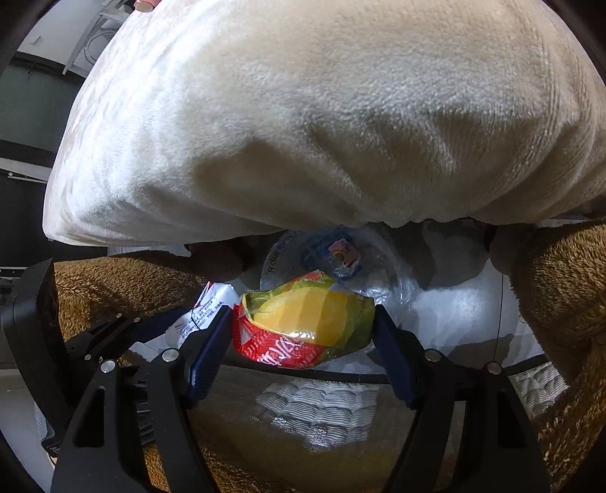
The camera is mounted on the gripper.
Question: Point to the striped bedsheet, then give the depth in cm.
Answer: This photo doesn't show any striped bedsheet.

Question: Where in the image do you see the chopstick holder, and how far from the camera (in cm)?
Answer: The camera can't see the chopstick holder from here.

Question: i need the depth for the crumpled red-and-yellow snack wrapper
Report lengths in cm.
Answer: Maybe 9.8 cm.

